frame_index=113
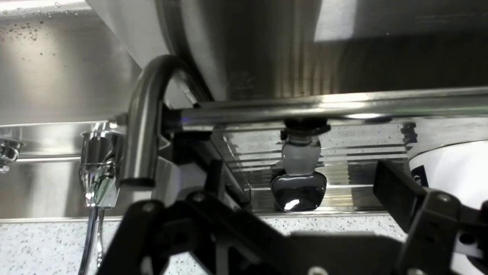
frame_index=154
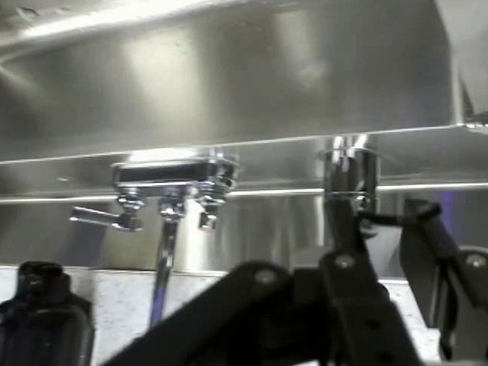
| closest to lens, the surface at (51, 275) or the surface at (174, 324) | the surface at (174, 324) |
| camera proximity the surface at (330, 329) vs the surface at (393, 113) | the surface at (330, 329) |
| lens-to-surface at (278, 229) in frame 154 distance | 62 centimetres |
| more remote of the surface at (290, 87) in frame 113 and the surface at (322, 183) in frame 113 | the surface at (322, 183) in frame 113 |
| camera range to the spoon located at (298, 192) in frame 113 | 27 centimetres |
